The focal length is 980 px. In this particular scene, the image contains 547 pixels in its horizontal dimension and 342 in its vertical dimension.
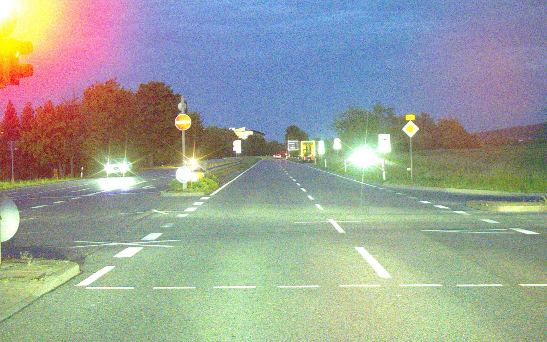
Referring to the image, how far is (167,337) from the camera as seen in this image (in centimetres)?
814

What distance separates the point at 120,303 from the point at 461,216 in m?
15.6

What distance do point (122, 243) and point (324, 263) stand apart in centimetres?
456

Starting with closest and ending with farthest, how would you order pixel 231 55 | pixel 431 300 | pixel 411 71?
pixel 431 300
pixel 231 55
pixel 411 71

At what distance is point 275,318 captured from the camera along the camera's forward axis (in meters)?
9.21

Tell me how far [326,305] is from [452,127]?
124 feet

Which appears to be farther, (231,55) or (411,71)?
(411,71)

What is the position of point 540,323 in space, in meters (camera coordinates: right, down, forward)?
(2.44, 1.41, 8.86)

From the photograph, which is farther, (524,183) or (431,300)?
(524,183)

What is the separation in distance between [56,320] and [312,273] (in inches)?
173

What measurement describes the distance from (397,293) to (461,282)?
1364 mm

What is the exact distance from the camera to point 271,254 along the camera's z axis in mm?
14973

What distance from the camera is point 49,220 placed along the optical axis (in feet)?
77.9

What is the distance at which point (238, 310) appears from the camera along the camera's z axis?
9.51m

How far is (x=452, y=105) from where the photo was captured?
46.6 meters

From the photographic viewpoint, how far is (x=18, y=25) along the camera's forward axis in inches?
473

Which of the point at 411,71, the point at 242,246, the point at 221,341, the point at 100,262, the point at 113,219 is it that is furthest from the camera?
the point at 411,71

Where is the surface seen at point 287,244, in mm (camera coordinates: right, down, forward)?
(265, 1304, 16767)

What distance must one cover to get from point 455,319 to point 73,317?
3.57m

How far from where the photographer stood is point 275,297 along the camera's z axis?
10.3 meters

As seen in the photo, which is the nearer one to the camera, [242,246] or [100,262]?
[100,262]

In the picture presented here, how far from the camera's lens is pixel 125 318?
360 inches

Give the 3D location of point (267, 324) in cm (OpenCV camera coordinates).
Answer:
(-4, 139, 869)
